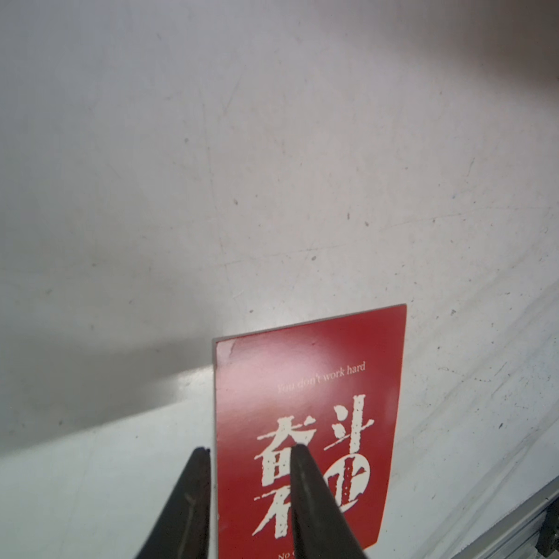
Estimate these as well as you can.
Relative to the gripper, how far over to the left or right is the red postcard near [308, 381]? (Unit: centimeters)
2.9cm to the right
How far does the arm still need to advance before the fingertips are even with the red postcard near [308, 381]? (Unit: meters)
roughly 0.041m
